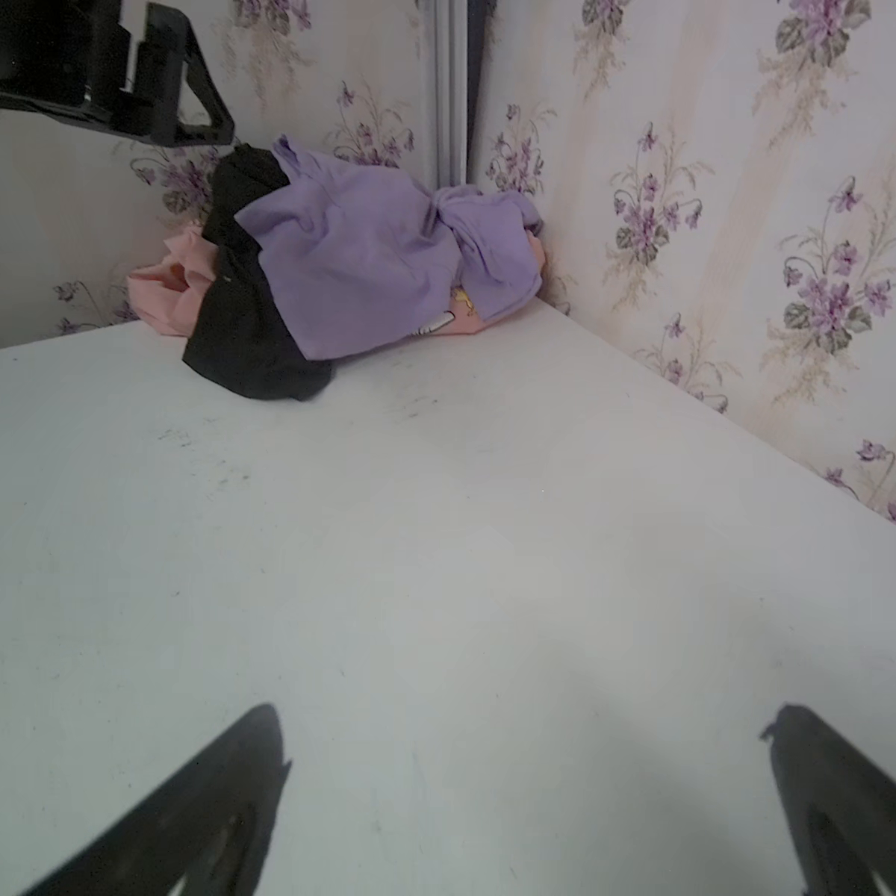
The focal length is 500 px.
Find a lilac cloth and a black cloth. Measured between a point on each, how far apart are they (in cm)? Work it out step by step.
Lilac cloth: at (372, 247), depth ≈ 53.9 cm
Black cloth: at (242, 349), depth ≈ 46.6 cm
Offset in the image plane ≈ 15.2 cm
Depth offset = 53.9 - 46.6 = 7.3 cm
Total distance = sqrt(offset in the image plane^2 + depth offset^2) = sqrt(15.2^2 + 7.3^2) = 16.9 cm
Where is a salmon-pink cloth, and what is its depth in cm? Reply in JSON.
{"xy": [167, 287], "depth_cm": 52.2}
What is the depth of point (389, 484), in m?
0.39
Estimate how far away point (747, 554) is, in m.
0.37
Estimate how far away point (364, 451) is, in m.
0.42
